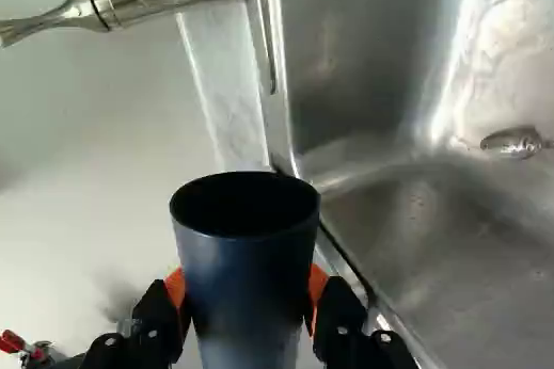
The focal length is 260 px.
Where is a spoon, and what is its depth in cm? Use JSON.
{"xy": [513, 143], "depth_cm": 26.3}
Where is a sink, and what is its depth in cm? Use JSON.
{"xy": [396, 307], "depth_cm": 24.0}
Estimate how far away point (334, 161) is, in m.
0.37
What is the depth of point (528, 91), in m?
0.24
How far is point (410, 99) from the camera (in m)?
0.33
